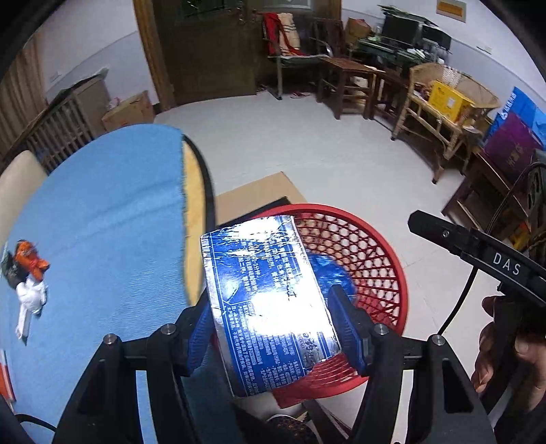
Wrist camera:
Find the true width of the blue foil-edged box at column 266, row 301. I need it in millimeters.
Somewhere near 51 millimeters.

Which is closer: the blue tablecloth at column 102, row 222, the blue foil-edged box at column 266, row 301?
The nearer one is the blue foil-edged box.

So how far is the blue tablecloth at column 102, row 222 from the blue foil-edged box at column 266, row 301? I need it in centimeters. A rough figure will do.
Roughly 28 centimeters.

